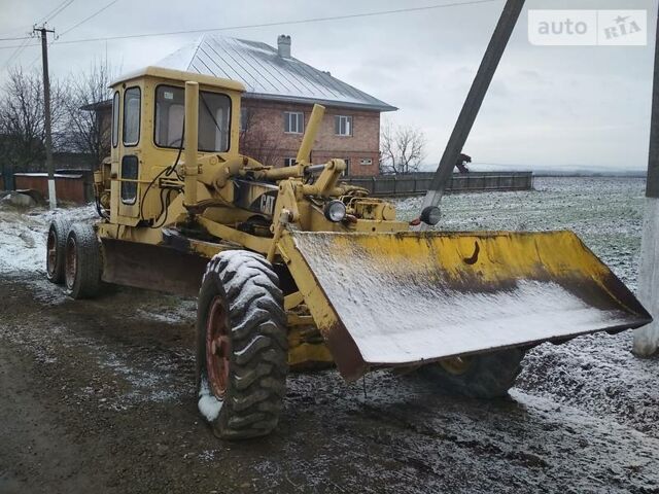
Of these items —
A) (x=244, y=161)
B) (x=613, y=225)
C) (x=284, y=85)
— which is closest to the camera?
(x=244, y=161)

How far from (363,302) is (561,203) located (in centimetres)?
2088

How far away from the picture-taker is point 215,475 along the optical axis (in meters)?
3.53

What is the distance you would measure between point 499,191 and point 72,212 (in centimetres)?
1962

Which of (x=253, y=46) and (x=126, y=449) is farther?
(x=253, y=46)

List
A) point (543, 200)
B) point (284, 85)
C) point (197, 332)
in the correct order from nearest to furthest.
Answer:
1. point (197, 332)
2. point (543, 200)
3. point (284, 85)

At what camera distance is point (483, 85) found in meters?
8.17

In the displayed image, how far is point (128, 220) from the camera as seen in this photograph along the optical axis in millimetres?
7273

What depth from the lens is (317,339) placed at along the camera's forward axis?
4266 millimetres

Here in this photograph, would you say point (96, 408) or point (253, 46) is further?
point (253, 46)

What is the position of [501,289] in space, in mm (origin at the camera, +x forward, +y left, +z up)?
(4238, -1144, -283)

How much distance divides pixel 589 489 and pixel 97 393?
344cm

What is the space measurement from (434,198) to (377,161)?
103ft

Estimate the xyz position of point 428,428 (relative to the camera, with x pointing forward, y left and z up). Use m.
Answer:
(4.28, -0.67, -1.22)

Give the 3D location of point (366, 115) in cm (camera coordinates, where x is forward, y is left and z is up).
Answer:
(3778, -216, 776)

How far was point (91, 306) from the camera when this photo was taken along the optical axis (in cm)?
793

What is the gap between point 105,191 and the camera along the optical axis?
27.7 ft

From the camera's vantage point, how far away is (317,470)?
3.64m

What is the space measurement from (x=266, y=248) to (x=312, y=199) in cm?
58

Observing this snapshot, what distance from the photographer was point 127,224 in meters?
7.28

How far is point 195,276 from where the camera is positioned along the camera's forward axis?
645 centimetres

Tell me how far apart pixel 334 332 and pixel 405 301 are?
0.61m

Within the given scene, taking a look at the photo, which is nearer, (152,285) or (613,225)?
(152,285)
